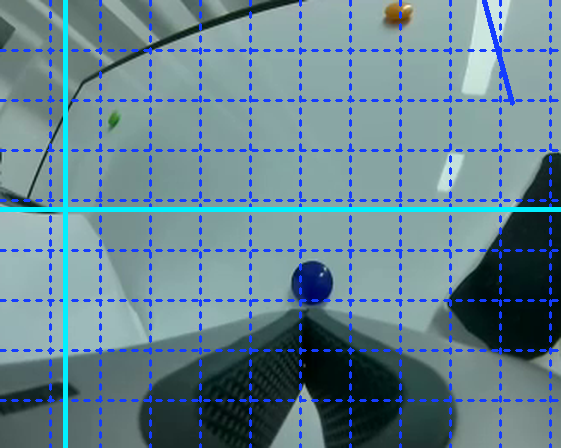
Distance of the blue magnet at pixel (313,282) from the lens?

Approximately 6.7 inches.

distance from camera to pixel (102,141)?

About 15.8 inches.

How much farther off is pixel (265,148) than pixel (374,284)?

About 2.6 inches.

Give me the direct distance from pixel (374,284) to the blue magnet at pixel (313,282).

That's roughly 1.6 inches.

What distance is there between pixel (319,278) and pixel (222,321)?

Looks like 3.5 inches.

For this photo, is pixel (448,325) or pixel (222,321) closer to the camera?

Pixel (448,325) is closer to the camera.

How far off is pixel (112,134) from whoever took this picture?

It's about 15.2 inches away.

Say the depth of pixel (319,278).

6.7 inches from the camera.

